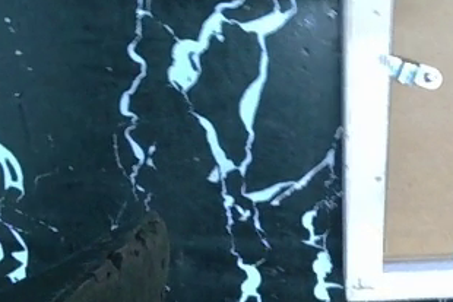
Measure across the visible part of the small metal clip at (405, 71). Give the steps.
True size ≈ 2.2 cm
Endpoints: (385, 66), (442, 81)
Apparent size = √((442 - 385)² + (81 - 66)²) = 59 px
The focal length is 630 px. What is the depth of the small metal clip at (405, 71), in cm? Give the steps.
Distance = focal length · true size / apparent size = 630 · 2.2 / 59 = 23.5 cm
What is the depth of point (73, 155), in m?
0.26
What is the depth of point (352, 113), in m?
0.23
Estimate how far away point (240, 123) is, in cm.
24.9
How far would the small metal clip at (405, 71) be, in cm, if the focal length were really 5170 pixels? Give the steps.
Distance = focal length · true size / apparent size = 5170 · 2.2 / 59 = 192.8 cm
